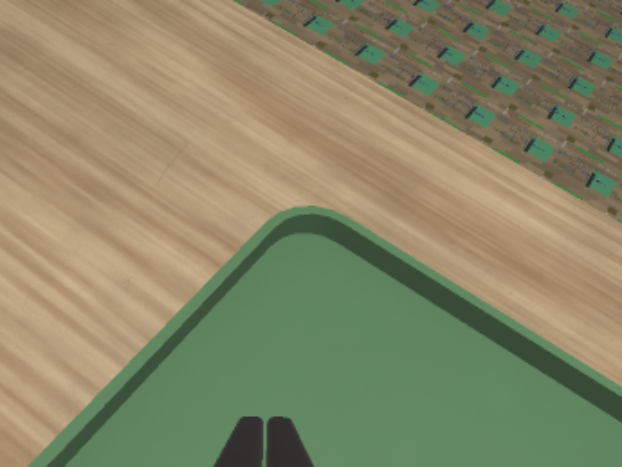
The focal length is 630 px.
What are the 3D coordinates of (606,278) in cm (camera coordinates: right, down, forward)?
(13.5, 2.1, 29.3)

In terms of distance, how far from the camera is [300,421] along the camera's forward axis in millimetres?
218

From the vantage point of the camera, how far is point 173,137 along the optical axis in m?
0.296

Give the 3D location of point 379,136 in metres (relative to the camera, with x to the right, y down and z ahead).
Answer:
(0.034, -0.048, 0.324)

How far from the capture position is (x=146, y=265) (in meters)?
0.249

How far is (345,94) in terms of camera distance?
1.112 feet

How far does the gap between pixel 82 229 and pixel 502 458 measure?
185mm

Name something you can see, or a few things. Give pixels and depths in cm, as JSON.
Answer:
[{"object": "tray", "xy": [422, 455], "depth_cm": 21.9}]

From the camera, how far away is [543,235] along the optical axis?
0.303m

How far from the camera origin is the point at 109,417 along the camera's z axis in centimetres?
20.4

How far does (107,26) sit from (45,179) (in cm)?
11.1

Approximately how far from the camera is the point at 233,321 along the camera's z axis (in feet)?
0.779

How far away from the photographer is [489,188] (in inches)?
12.42
